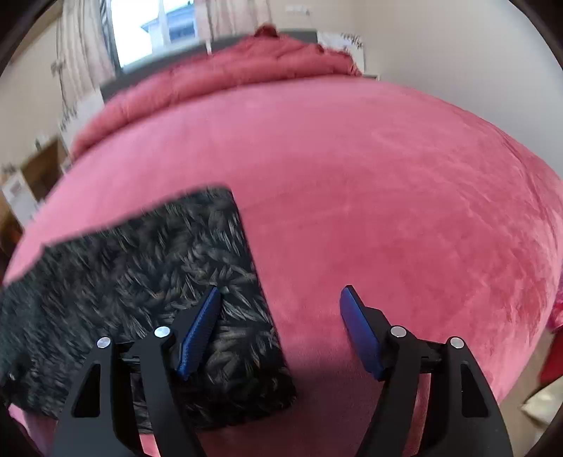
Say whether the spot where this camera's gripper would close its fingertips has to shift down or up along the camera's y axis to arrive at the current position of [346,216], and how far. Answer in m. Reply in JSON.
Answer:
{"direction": "up", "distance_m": 0.053}

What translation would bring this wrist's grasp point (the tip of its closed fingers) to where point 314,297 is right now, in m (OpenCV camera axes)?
(0.019, 0.003, 0.004)

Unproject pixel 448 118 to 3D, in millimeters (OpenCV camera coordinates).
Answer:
(474, -331, 413)

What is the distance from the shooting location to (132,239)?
158 millimetres

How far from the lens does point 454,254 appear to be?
14.0 cm

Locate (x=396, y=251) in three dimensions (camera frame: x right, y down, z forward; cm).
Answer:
(8.8, 1.2, 15.0)

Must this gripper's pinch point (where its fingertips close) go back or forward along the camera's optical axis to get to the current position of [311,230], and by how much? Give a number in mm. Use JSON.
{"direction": "forward", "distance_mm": 46}

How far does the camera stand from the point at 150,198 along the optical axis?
0.783ft

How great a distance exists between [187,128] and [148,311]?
0.467m

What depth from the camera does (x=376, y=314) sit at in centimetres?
9.1

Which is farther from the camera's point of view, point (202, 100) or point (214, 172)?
point (202, 100)

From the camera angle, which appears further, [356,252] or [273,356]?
[356,252]

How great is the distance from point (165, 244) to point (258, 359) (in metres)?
0.115

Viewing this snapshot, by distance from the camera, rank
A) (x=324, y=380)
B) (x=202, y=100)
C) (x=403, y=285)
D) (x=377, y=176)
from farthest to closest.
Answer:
(x=202, y=100) → (x=377, y=176) → (x=403, y=285) → (x=324, y=380)

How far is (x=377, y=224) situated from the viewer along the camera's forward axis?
172 mm

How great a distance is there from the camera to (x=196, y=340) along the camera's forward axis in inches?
3.15

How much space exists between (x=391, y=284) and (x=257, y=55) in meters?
1.481

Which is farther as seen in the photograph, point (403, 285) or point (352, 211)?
point (352, 211)

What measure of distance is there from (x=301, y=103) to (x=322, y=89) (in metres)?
0.243

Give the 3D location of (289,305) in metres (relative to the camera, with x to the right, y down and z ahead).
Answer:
(0.005, 0.043, 0.131)

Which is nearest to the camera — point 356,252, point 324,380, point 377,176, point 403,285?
point 324,380

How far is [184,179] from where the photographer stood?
25.9 cm

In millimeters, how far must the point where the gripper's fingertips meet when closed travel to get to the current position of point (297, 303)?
11

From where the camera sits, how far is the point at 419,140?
0.996ft

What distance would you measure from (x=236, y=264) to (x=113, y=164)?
1.564 feet

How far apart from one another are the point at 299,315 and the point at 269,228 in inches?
3.16

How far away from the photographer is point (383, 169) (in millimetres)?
234
